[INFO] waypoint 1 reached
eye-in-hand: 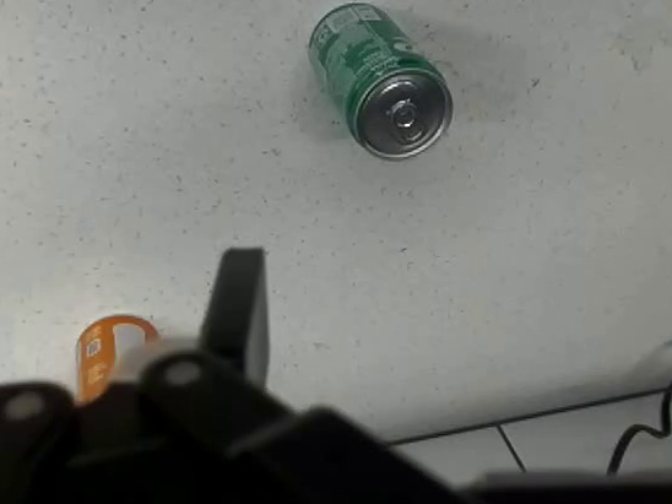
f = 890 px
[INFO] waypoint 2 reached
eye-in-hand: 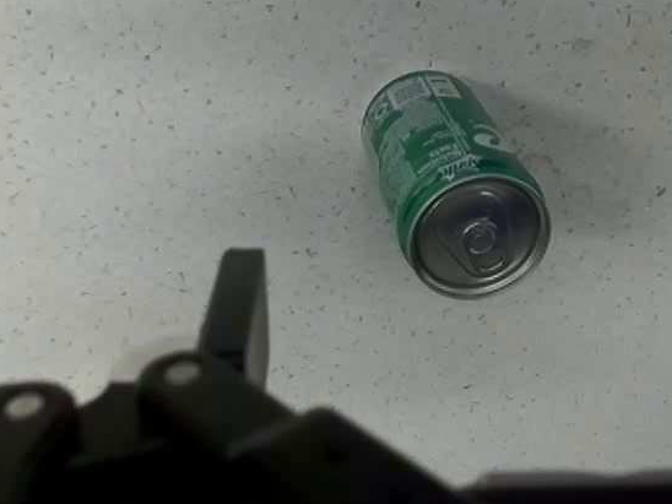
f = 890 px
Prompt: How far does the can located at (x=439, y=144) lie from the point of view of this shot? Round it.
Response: Approx. 34 cm.

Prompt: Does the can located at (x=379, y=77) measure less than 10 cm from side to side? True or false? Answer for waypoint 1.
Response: True.

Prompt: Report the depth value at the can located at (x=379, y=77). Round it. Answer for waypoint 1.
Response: Approx. 46 cm.

